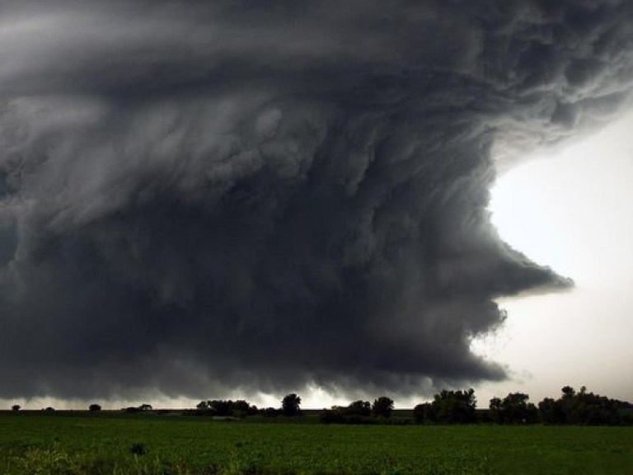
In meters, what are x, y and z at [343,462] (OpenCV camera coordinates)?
(1.82, 15.22, 43.09)

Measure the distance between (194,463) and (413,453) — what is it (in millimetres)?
20574

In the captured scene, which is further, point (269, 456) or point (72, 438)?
point (72, 438)

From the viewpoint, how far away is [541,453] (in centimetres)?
5184

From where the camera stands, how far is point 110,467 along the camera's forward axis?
33.8m

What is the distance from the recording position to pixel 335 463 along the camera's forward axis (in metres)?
41.2

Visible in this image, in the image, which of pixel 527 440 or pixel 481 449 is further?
pixel 527 440

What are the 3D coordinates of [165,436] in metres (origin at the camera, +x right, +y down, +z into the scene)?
(-18.55, 24.41, 78.00)

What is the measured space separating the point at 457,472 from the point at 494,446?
25437mm

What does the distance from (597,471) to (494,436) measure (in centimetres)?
4267

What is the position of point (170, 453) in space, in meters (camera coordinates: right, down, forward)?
(-11.16, 16.45, 48.53)

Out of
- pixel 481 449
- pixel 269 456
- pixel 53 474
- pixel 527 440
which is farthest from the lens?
pixel 527 440

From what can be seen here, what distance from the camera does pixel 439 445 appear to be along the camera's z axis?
63.8 metres

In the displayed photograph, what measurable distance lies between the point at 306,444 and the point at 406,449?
36.2 ft

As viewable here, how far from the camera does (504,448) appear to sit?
195ft

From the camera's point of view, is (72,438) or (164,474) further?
(72,438)

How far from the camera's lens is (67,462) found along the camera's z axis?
36062 mm

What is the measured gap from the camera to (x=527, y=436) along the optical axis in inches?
3113

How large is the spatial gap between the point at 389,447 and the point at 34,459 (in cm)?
3417

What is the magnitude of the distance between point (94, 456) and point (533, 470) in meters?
27.5

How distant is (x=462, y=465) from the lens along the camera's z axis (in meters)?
42.9

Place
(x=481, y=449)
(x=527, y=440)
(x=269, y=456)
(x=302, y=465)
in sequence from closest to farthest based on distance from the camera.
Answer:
(x=302, y=465) → (x=269, y=456) → (x=481, y=449) → (x=527, y=440)

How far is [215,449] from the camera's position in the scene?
54781 mm
